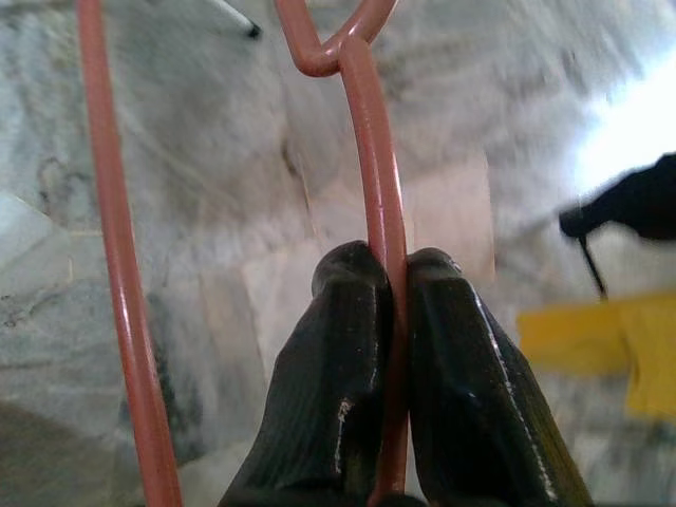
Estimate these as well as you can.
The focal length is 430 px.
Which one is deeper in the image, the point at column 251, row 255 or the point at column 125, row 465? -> The point at column 251, row 255.
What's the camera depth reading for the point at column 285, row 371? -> 6.5 centimeters.
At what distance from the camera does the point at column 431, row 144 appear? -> 100.2 centimeters.
